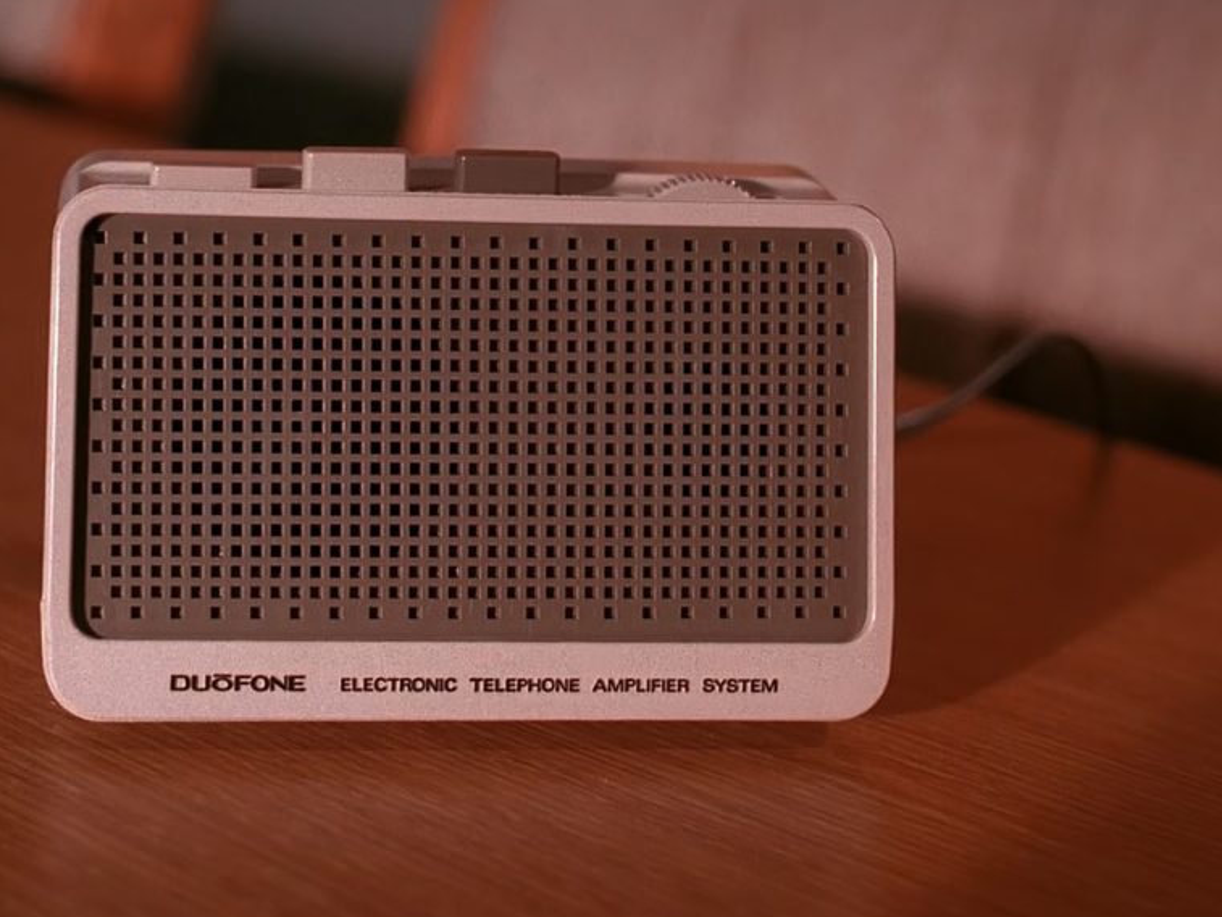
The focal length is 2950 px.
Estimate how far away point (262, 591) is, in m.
0.504
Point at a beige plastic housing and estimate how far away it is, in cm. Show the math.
Pixel: (465, 441)
Opposite edges: (55, 433), (888, 454)
Size in the image = √((888 - 55)² + (454 - 433)²) = 833 px
True size ≈ 14.3 cm
Depth = focal length · true size / size in the image = 2950 · 14.3 / 833 = 50.6 cm
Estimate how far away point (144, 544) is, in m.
0.502
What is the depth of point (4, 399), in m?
0.667
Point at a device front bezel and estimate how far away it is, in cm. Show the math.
Pixel: (326, 662)
Opposite edges: (49, 517), (888, 530)
Size in the image = √((888 - 49)² + (530 - 517)²) = 839 px
True size ≈ 14.4 cm
Depth = focal length · true size / size in the image = 2950 · 14.4 / 839 = 50.6 cm
